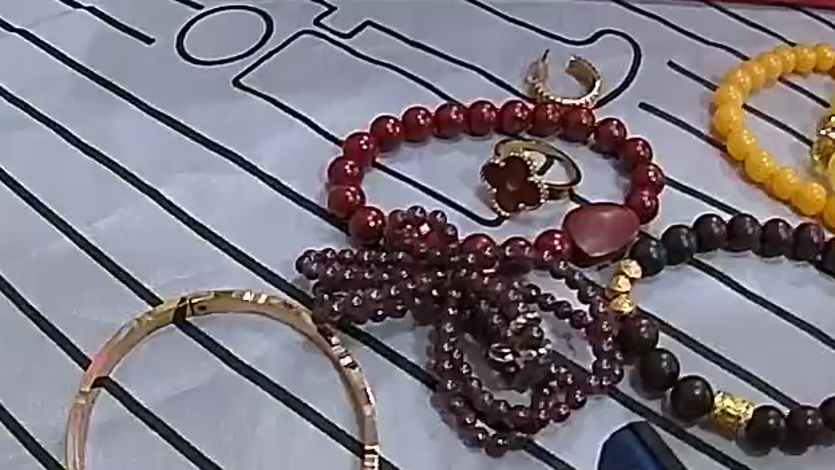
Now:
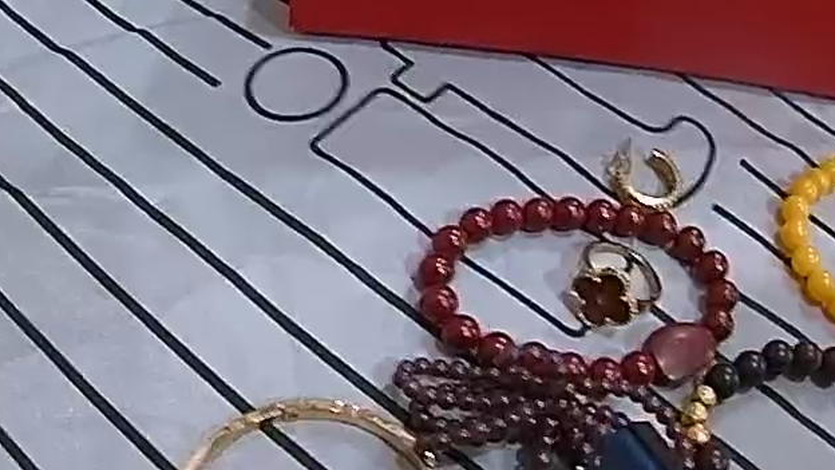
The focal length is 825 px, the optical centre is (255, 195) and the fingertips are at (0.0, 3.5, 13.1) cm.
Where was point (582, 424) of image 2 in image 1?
[491, 298]
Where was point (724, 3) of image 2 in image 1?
out of view
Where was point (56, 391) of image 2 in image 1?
out of view
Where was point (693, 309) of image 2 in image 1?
[617, 193]
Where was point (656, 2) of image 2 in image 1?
out of view
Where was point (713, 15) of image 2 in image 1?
out of view
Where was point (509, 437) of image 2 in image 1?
[415, 315]
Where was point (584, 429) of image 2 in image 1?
[493, 303]
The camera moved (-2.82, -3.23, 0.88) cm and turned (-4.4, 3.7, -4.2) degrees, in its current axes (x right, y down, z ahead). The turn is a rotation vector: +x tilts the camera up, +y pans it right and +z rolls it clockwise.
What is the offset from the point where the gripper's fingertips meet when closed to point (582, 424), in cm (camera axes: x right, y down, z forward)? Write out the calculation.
Match in image 1: (491, 298)
Lens distortion: too large to triangulate
Depth by eye: about 13.7 cm
Right of the camera: about 5.9 cm
Down from the camera: about 4.1 cm
Offset = (right, down, depth) - fingertips = (5.9, 4.1, 13.7) - (0.0, 3.5, 13.1) = (5.9, 0.6, 0.6) cm
Would closing now pinch that exact spot? no
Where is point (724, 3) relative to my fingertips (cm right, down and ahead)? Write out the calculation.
Match in image 1: out of view, so can't triangulate
Depth by eye: about 18.1 cm
Right of the camera: about 11.9 cm
Down from the camera: about -4.9 cm
Offset = (right, down, depth) - fingertips = (11.9, -4.9, 18.1) - (0.0, 3.5, 13.1) = (11.9, -8.4, 5.0) cm
Would closing now pinch that exact spot? no
